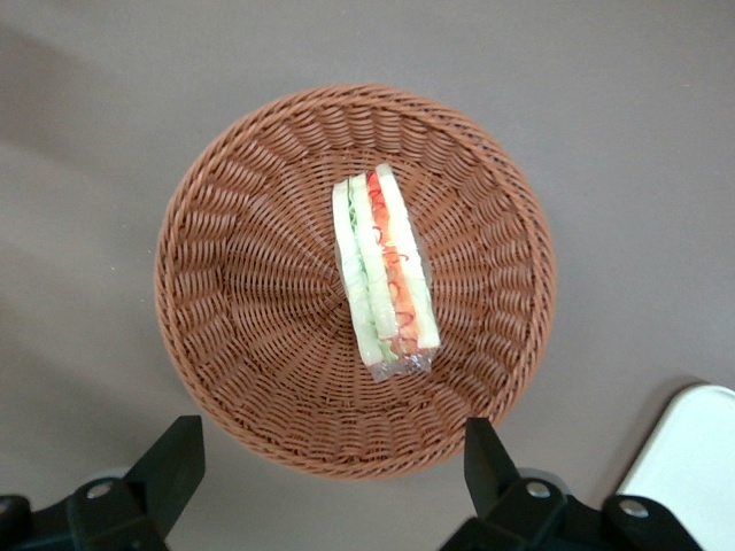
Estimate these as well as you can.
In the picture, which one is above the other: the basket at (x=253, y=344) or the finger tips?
The basket at (x=253, y=344).

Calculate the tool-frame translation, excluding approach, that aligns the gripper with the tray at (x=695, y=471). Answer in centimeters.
30.2 to the right, 15.3 down

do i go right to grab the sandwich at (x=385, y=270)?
Yes.

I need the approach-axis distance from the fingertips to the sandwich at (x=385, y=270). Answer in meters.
0.111

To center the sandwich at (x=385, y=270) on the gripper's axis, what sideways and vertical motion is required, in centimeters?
2.2 to the right, 4.1 up

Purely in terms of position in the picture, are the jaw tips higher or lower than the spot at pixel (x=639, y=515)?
Higher.

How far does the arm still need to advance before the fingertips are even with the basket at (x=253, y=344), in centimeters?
20.9

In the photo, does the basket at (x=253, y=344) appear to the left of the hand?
Yes.

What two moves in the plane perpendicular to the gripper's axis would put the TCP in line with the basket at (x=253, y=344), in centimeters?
8.6 to the left, 3.6 down

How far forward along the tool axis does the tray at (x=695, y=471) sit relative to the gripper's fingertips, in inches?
8.1

